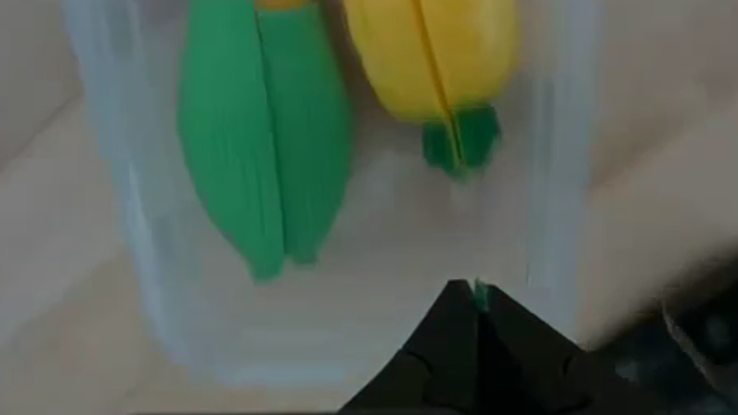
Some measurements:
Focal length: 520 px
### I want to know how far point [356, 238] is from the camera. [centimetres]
20.5 centimetres

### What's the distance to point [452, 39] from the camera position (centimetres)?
13.8 centimetres

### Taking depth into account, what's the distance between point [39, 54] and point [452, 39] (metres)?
0.143 metres

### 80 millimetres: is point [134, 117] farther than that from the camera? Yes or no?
yes

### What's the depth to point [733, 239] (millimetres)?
198 millimetres

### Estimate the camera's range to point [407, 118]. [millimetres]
160 millimetres

